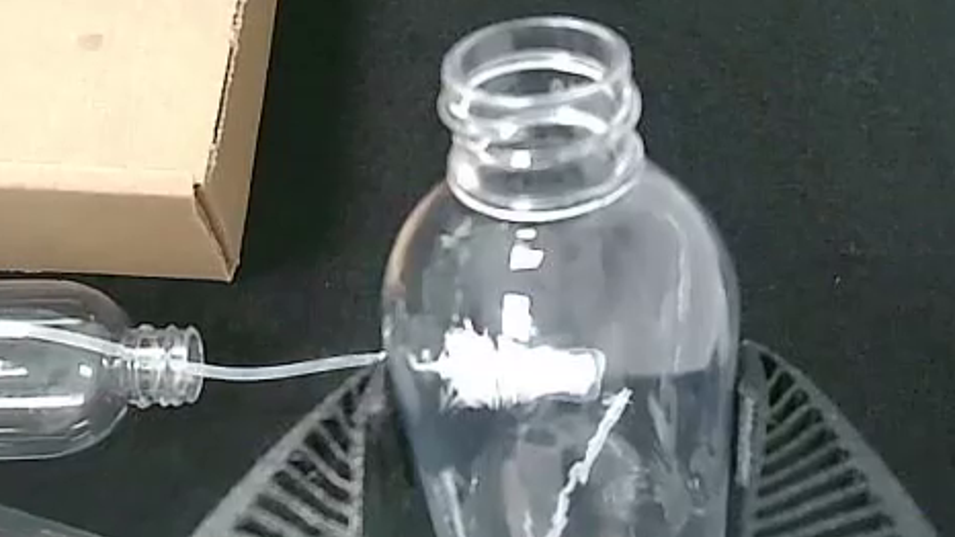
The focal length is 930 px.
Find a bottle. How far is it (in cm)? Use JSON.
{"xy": [560, 287], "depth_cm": 10.8}
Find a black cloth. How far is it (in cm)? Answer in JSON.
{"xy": [929, 15], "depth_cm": 33.5}
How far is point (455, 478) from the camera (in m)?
0.12
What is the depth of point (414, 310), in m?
0.12
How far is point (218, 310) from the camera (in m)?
0.26
